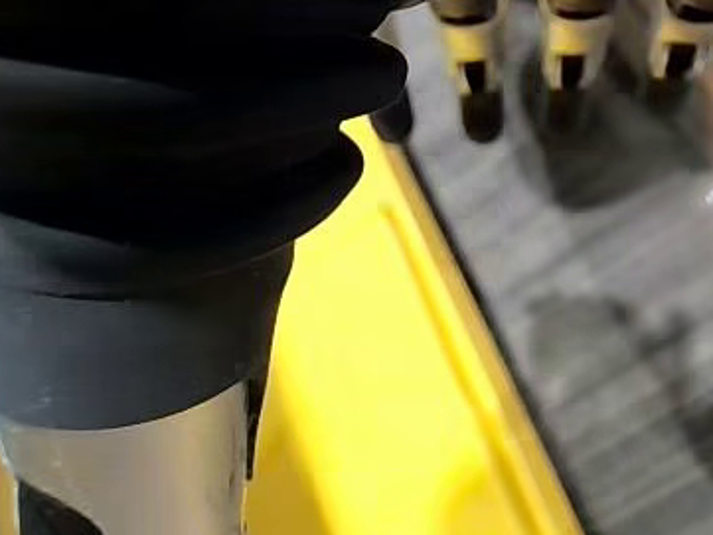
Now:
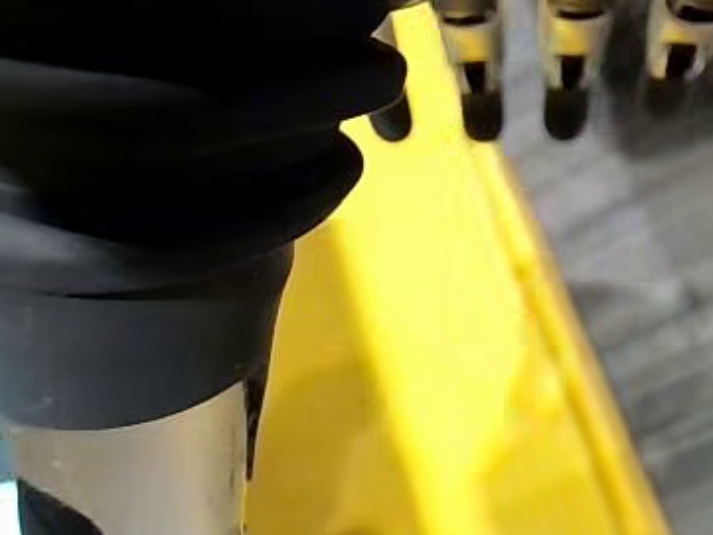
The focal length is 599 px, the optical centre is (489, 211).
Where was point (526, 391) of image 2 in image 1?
[467, 472]
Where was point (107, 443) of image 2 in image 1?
on the gripper
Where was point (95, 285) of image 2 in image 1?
on the gripper
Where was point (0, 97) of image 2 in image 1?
on the gripper
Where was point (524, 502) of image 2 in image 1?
out of view
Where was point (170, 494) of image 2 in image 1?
on the gripper
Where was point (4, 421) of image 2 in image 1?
on the gripper
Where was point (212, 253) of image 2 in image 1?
on the gripper
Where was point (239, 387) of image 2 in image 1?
on the gripper
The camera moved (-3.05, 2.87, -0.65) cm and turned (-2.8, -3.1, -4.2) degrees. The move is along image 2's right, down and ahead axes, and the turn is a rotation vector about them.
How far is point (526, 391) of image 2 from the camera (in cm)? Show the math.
Match in image 1: (467, 472)
Lens distortion: small
Without the rotation = (467, 472) rotated by (2.8, 3.1, 4.2) degrees = (482, 436)
Shift in y = 436 - 391 = 45 px
Pixels from centre = 436 - 211 = 225 px
Depth = (focal length · move down - pixels from centre · move ahead) / shift = (599 · 2.87 - 225 · (-0.65)) / 45 = (1719.13 - (-146.25)) / 45 = 1865.38 / 45 = 41.5 cm
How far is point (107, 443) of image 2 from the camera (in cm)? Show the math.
Match in image 1: it moves with the camera, so can't triangulate
Estimated depth ≈ 5.9 cm
